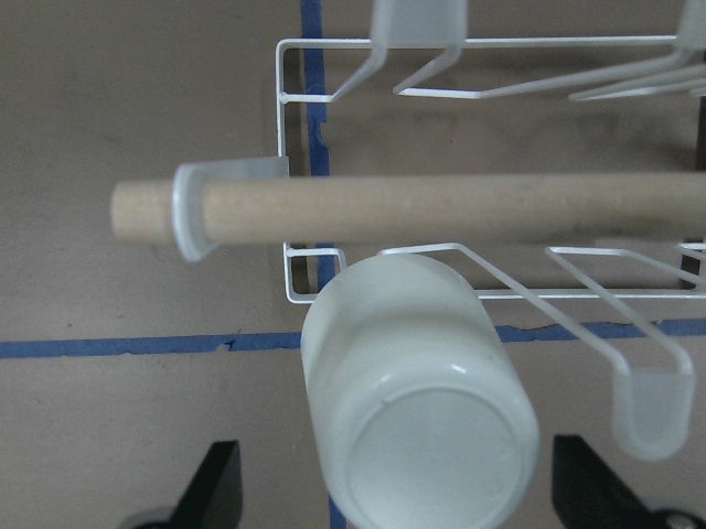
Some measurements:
I'd like the distance from the camera to the spot at pixel (515, 207). Answer: 9.9 cm
Would the spot at pixel (302, 107) be more than 60 cm from the camera in this shot? Answer: no
Determine the distance from the spot at pixel (515, 207) to the spot at pixel (73, 422). Answer: 30.1 cm
What's the depth to the spot at pixel (260, 288)? Answer: 28.3 cm
